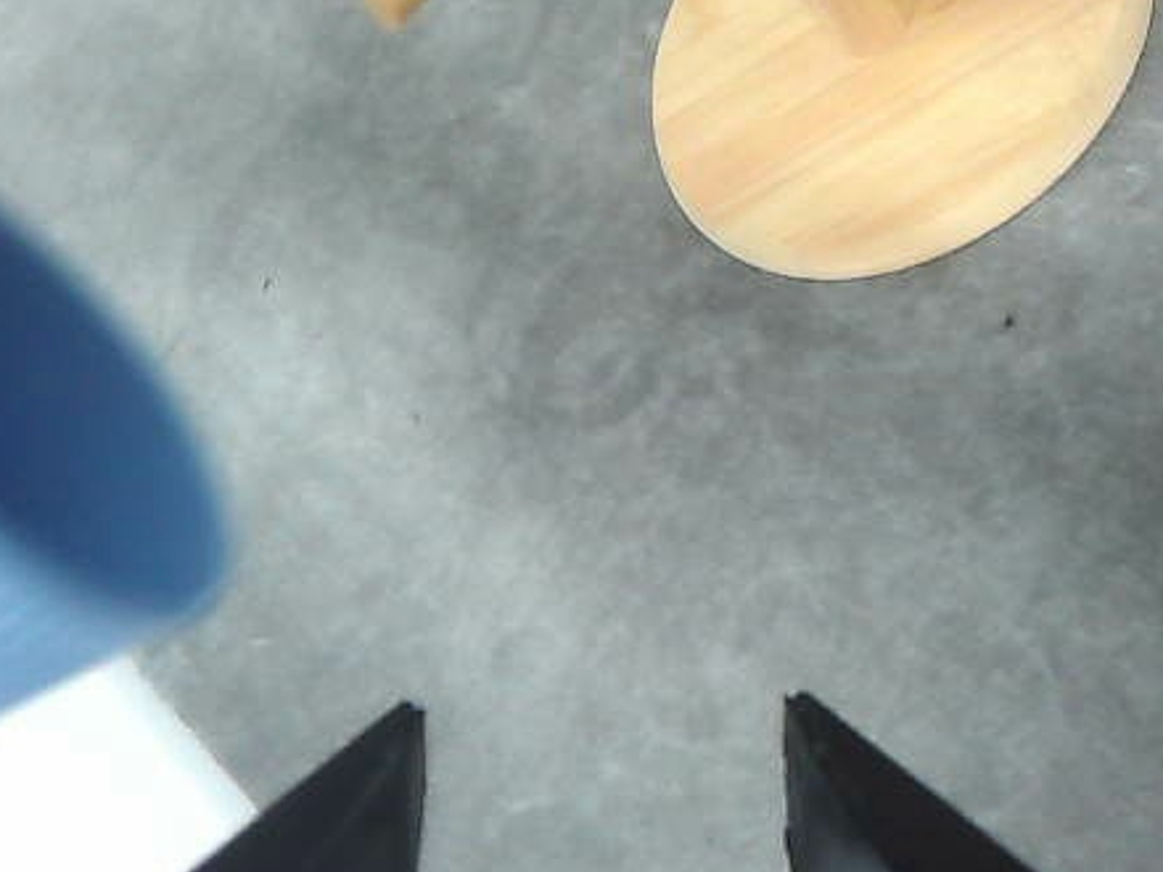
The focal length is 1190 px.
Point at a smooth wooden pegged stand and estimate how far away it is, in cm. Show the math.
Location: (902, 40)
Edge pixels: (659, 51), (1140, 51)
Apparent size = 1140 - 659 = 481 px
Physical size ≈ 14.9 cm
Distance from the camera = focal length × physical size / apparent size = 1190 × 14.9 / 481 = 36.9 cm
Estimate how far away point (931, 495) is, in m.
0.32
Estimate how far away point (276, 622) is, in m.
0.43
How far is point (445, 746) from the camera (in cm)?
38.0
